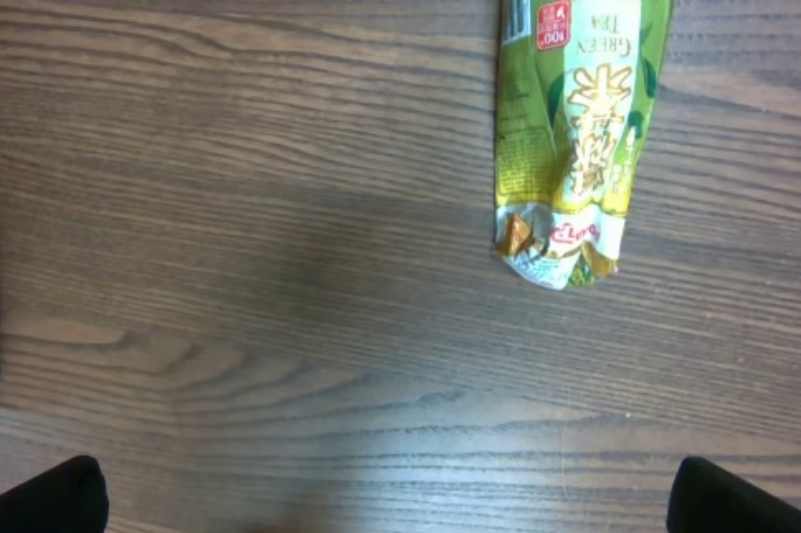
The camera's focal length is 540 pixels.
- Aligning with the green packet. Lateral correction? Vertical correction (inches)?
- Right: 2.9 inches, up: 1.4 inches
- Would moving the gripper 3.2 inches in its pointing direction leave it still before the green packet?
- Yes
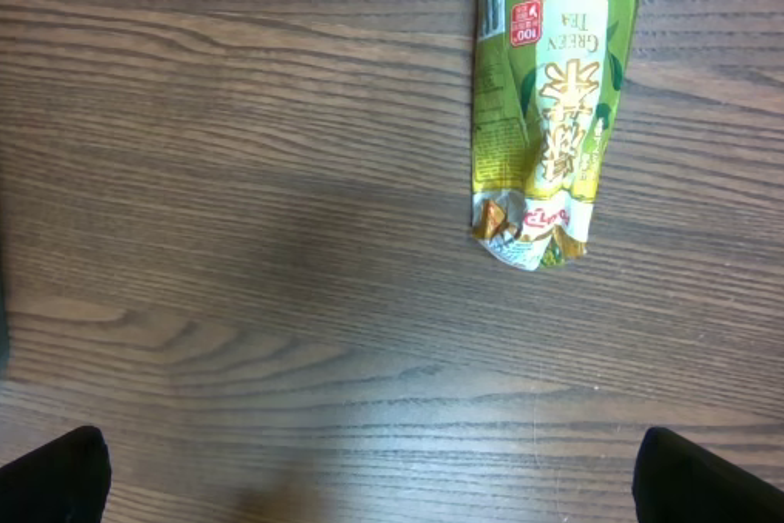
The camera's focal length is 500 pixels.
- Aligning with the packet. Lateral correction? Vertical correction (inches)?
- Right: 2.9 inches, up: 1.5 inches
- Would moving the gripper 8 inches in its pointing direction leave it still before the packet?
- No
